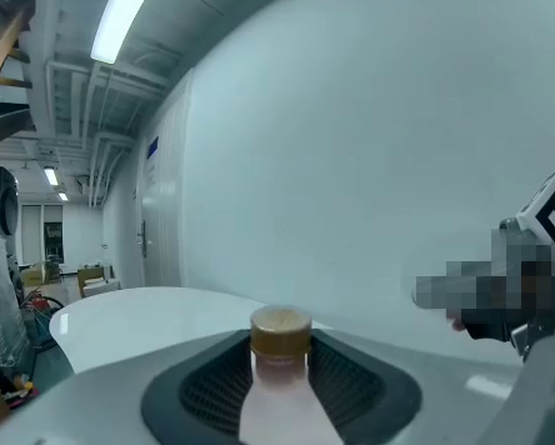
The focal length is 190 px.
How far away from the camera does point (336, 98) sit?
0.468 m

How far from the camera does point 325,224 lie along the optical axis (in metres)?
0.486

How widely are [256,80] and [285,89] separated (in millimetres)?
175

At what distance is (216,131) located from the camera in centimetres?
79.3

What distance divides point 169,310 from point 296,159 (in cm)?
62.0

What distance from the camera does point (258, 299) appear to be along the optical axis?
620 millimetres

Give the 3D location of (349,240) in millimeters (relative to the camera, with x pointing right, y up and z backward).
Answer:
(177, -43, -446)

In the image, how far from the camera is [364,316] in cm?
40.9

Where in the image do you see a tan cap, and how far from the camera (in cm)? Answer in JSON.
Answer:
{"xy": [281, 334], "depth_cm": 7.9}

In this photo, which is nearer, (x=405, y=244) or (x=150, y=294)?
(x=405, y=244)

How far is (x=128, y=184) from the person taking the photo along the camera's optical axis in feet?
6.296

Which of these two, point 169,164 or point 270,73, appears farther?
point 169,164

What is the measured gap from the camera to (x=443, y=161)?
0.321 m

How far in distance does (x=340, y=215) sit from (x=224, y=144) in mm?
572

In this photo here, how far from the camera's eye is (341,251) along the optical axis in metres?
0.456

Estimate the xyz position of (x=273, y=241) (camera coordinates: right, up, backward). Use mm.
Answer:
(-14, -61, -587)

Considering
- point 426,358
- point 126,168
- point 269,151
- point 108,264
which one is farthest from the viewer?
point 108,264

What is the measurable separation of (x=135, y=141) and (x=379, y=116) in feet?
8.083
